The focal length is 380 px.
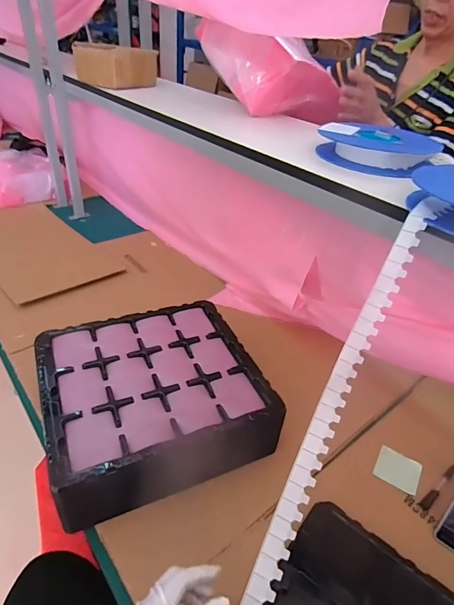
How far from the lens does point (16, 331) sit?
36.67 inches

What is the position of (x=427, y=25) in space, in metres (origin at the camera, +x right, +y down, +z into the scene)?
(0.524, -0.726, 0.994)

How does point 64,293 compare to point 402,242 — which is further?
point 64,293

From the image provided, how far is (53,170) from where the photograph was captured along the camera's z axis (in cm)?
148.4

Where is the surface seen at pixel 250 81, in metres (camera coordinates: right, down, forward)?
(0.054, -0.509, 0.876)

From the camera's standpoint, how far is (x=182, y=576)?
15.69 inches

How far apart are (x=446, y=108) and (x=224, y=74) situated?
62.6 centimetres

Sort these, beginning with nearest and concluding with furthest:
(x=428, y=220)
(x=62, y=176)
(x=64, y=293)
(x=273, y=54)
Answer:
(x=428, y=220) → (x=273, y=54) → (x=64, y=293) → (x=62, y=176)

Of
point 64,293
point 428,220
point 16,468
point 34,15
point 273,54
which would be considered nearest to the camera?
point 428,220

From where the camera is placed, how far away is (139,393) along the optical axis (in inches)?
26.23

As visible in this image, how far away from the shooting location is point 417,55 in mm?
1098

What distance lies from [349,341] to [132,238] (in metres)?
1.02

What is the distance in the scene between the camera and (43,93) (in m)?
1.35

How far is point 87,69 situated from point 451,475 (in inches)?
52.31

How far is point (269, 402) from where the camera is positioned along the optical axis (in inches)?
26.32

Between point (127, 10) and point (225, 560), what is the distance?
160.2 centimetres

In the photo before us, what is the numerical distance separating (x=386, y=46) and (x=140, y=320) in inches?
45.65

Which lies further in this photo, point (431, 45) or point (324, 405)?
point (431, 45)

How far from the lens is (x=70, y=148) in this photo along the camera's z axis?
4.421 ft

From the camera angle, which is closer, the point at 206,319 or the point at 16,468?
the point at 206,319

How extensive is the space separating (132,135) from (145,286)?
616mm

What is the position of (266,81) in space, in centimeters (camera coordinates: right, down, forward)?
(8.8, -49.7, 85.3)

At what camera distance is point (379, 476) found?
0.70 meters
